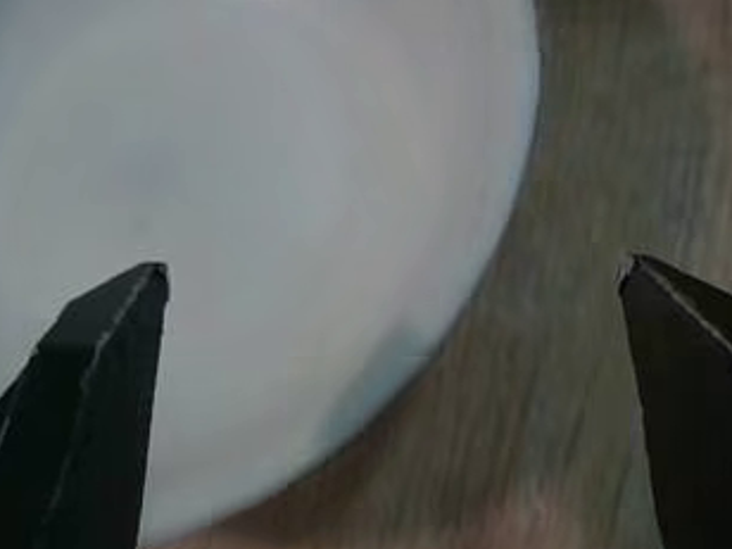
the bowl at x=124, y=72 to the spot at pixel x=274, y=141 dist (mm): 39
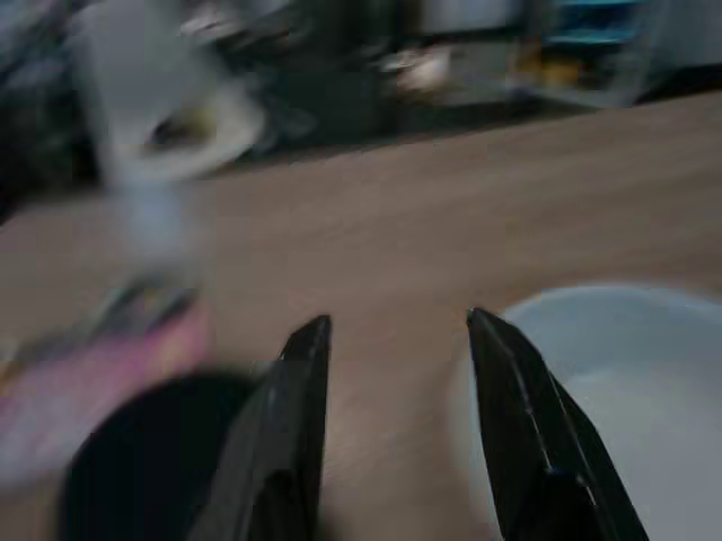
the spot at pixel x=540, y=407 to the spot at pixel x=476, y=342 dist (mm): 29
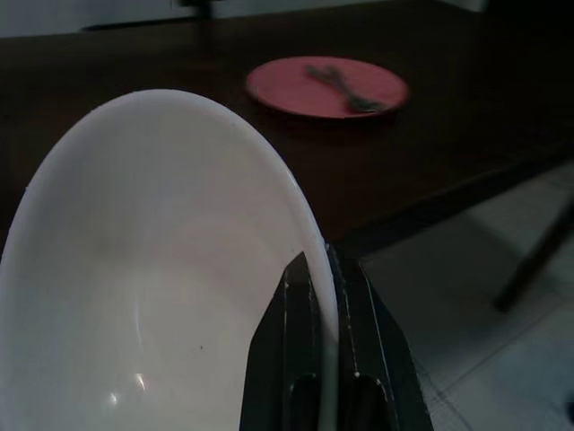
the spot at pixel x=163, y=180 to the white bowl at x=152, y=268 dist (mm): 37
